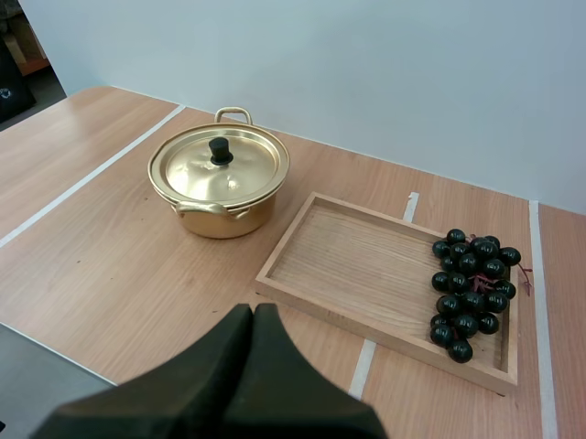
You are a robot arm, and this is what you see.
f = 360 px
Q: How far from the camera would you say pixel <146, 21> is?
a) 113 millimeters b) 337 millimeters c) 581 millimeters d) 195 millimeters
A: c
Q: Depth estimate for pixel <445, 137>, please.
a) 719 millimeters b) 509 millimeters c) 1016 millimeters
A: b
Q: Using depth, how far is pixel <250, 22> from pixel <222, 187>?
a) 35 millimeters b) 69 millimeters c) 273 millimeters d) 138 millimeters
A: c
